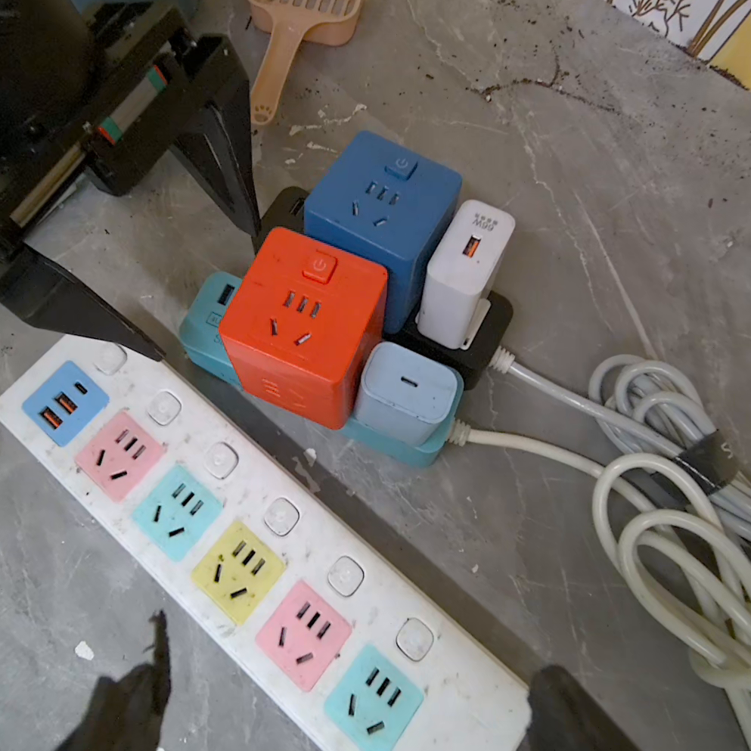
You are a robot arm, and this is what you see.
If y increases upward from the bottom of the image, is the y of the white power strip at (411, 707) minus the y of the orange cube socket at (301, 329) negative or positive?
[A] positive [B] negative
=> B
Sweeping your gaze from the left side of the picture, which of the orange cube socket at (301, 329) or the plug at (462, 269) would you notice later?
[A] the orange cube socket [B] the plug
=> B
